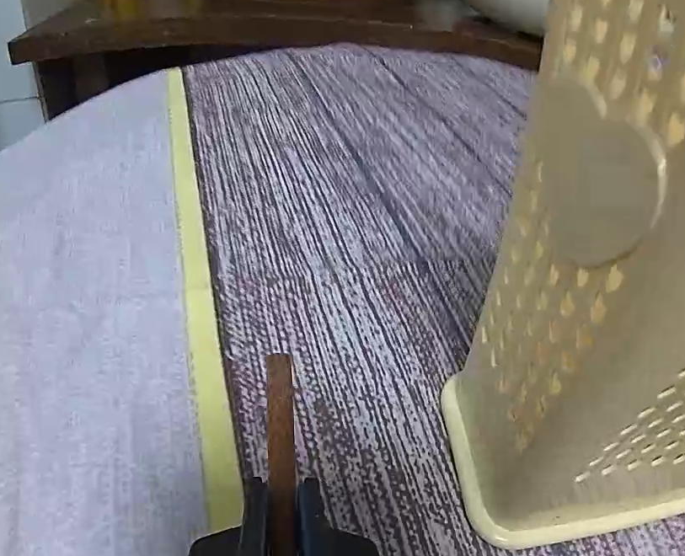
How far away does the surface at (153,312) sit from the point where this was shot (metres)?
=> Approx. 0.182 m.
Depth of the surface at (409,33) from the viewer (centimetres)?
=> Approx. 57.5 cm.
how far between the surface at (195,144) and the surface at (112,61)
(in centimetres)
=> Approx. 46.7 cm.
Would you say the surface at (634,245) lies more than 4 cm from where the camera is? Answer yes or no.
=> Yes.
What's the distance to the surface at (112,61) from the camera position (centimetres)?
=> Approx. 61.4 cm.
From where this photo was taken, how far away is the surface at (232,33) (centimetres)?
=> Approx. 57.2 cm.
